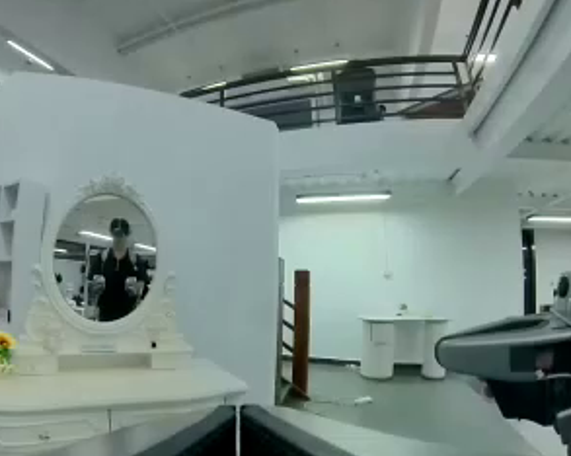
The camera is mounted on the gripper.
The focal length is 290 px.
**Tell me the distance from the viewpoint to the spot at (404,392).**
283.5 centimetres

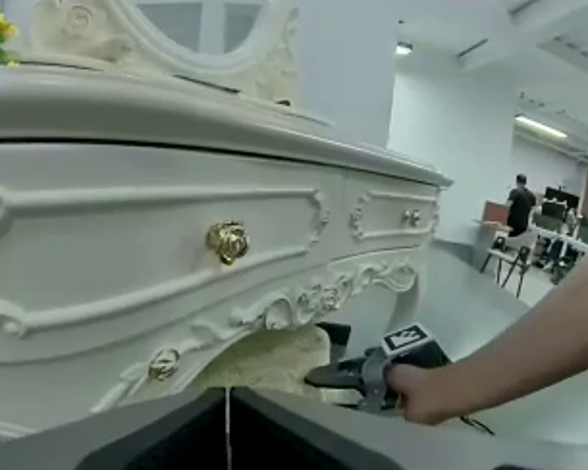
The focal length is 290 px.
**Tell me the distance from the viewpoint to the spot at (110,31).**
39.9 centimetres

